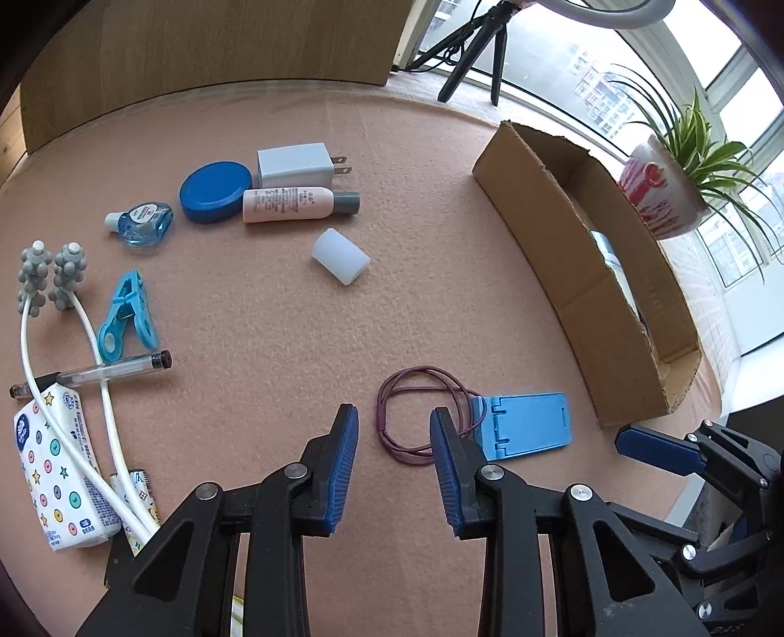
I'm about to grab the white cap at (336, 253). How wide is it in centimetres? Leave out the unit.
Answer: 1.9
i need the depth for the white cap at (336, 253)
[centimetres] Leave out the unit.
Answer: 15.5
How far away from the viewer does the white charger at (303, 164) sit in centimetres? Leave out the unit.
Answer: 15.9
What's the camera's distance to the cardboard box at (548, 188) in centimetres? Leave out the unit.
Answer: 17.4
